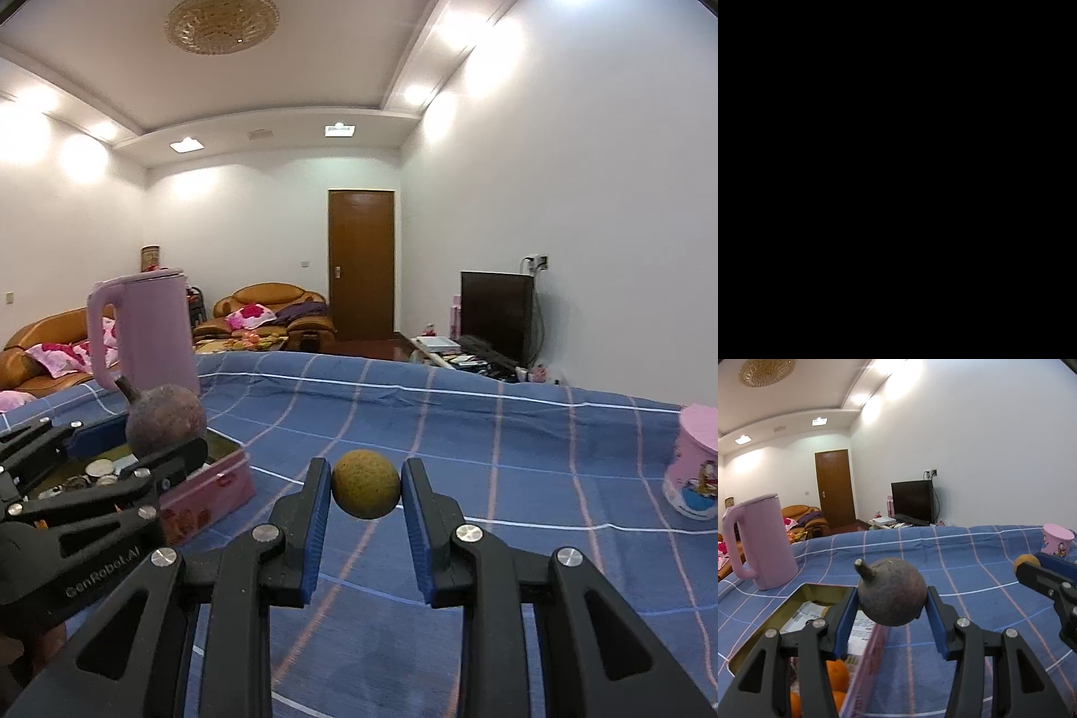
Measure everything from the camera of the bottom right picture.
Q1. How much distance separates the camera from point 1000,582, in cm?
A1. 27.4

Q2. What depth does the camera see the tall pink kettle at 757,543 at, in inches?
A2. 10.9

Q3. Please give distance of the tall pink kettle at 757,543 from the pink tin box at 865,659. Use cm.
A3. 33.3

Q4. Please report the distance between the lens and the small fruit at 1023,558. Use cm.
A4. 11.3

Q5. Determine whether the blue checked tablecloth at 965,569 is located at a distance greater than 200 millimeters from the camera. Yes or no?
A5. yes

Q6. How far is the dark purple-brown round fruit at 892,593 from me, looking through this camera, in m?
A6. 0.094

